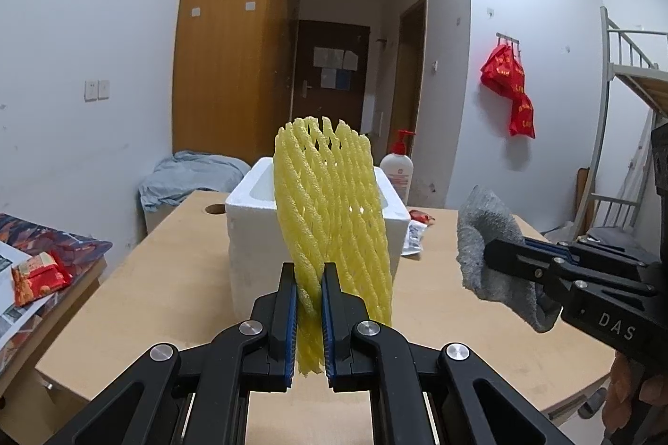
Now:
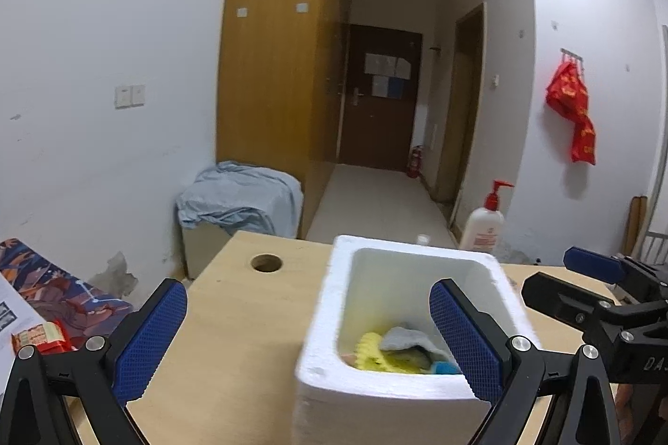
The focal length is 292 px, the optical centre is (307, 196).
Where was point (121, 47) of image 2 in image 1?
[89, 46]
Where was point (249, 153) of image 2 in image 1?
[203, 142]
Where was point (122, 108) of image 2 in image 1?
[90, 101]
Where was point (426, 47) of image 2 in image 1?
[373, 40]
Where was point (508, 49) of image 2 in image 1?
[446, 37]
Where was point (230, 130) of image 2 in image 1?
[185, 121]
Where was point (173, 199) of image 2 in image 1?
[135, 187]
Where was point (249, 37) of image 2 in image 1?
[201, 34]
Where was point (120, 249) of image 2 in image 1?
[89, 232]
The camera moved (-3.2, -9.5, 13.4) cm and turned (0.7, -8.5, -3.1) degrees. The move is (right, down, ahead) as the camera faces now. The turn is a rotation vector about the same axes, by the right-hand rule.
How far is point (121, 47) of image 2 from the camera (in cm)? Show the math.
Match in image 1: (89, 46)
Lens distortion: too large to triangulate
Estimated depth ≈ 82.0 cm
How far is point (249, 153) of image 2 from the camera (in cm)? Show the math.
Match in image 1: (203, 142)
Lens distortion: small
Without the rotation = (203, 142) rotated by (-0.7, 8.5, 3.1) degrees = (253, 144)
Parallax in y = 144 − 153 = -9 px, too small to triangulate
Estimated depth ≈ 175.3 cm
